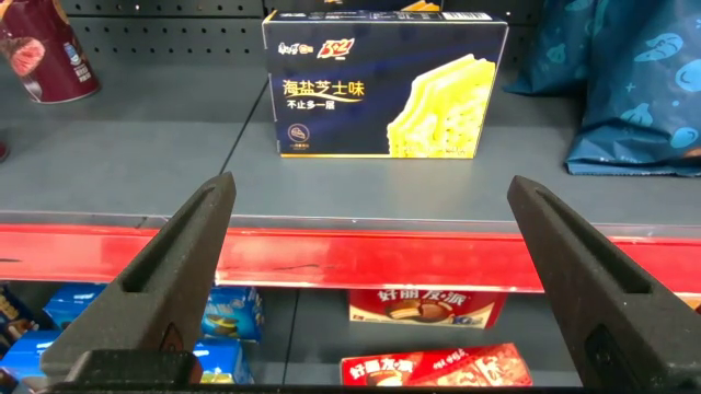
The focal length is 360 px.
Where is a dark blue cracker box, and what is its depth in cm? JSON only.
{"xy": [383, 85], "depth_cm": 26.6}
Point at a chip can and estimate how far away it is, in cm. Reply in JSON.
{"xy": [49, 55], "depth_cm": 36.1}
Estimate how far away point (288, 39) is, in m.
0.250
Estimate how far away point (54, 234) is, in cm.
24.2
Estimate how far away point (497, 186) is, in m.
0.272
